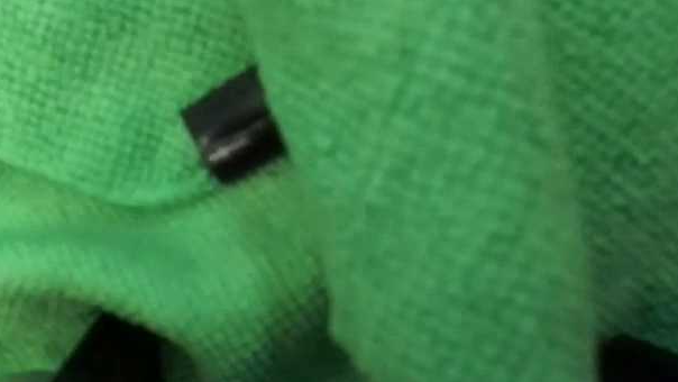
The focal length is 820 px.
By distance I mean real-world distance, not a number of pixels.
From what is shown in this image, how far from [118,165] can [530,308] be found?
0.232 ft

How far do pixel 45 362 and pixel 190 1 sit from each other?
68 mm

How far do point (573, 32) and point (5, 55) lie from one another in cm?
8.8

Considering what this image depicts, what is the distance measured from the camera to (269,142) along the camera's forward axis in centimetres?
13.1

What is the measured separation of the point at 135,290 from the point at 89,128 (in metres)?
0.029

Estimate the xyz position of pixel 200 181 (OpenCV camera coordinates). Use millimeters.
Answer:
(-23, -2, 137)

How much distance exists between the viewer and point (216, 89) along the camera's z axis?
132 millimetres

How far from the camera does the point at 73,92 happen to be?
0.439 ft

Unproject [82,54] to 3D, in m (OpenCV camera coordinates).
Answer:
(-0.042, -0.023, 0.133)

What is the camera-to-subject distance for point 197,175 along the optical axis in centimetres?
13.7

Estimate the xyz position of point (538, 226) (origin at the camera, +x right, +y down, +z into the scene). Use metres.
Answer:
(0.025, 0.005, 0.108)

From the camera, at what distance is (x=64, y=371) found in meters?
0.113

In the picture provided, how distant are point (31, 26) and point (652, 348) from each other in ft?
0.357

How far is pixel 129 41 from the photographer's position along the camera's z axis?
0.437 feet

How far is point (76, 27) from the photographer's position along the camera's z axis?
131mm

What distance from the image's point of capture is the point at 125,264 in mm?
129

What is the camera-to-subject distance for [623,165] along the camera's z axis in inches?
4.90

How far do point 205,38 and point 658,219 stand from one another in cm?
7.4

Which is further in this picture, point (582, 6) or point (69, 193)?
point (69, 193)
